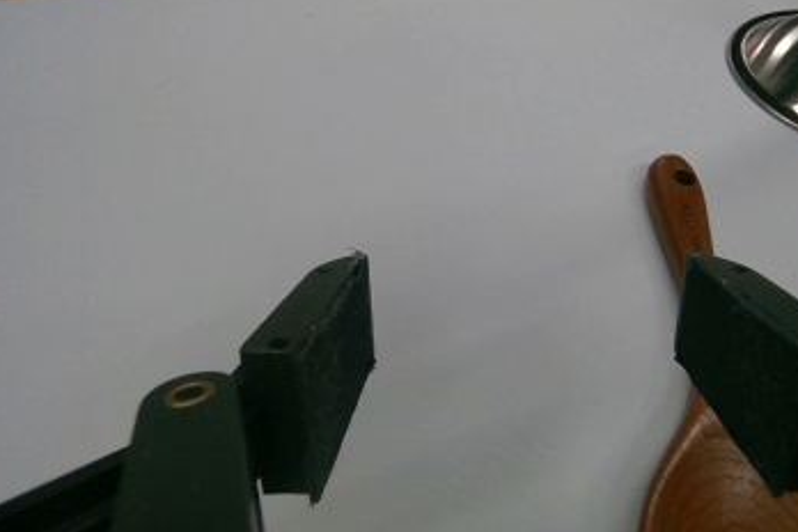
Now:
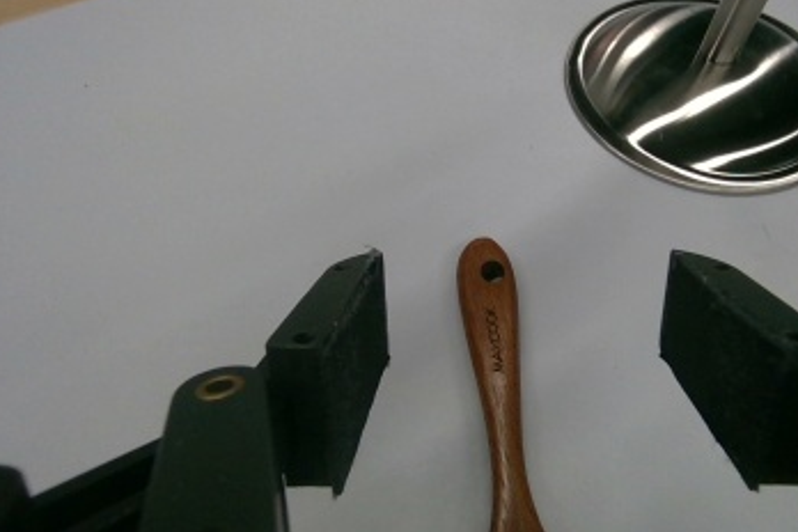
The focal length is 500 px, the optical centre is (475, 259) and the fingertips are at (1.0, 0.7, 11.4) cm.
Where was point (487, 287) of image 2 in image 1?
[684, 189]
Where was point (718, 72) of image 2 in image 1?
out of view
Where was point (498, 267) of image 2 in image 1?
[690, 176]
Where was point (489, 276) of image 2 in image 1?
[686, 181]
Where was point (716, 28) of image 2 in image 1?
out of view
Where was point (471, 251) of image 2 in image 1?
[663, 161]
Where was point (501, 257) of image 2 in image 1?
[689, 170]
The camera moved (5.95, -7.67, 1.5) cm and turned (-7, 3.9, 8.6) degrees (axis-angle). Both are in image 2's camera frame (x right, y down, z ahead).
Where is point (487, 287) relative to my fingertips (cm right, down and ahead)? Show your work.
Match in image 1: (684, 189)
Lens distortion: small
Without the rotation = (684, 189) rotated by (7, -3.9, -8.6) degrees = (633, 100)
Shift in y = 100 - 287 = -187 px
Pixels from centre = 100 - 259 = -159 px
Depth = (focal length * move down - pixels from centre * move ahead) / shift = (500 * (-7.67) - (-159) * 1.5) / (-187) = (-3835 - (-238.5)) / (-187) = -3596.5 / (-187) = 19.2 cm
Right of the camera = (x - centre x) * depth / focal length = (487 - 475) * 19.2 / 500 = 0.5 cm
Down from the camera = (y - centre y) * depth / focal length = (287 - 259) * 19.2 / 500 = 1.1 cm
Offset = (right, down, depth) - fingertips = (0.5, 1.1, 19.2) - (1.0, 0.7, 11.4) = (-0.5, 0.4, 7.8) cm
Would closing now pinch that exact spot? no
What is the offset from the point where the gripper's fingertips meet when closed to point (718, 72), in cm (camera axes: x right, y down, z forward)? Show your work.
Match in image 1: out of view, so can't triangulate
Depth ~ 25.5 cm
Right of the camera ~ 12.6 cm
Down from the camera ~ -9.7 cm
Offset = (right, down, depth) - fingertips = (12.6, -9.7, 25.5) - (1.0, 0.7, 11.4) = (11.6, -10.4, 14.1) cm
Would closing now pinch that exact spot? no
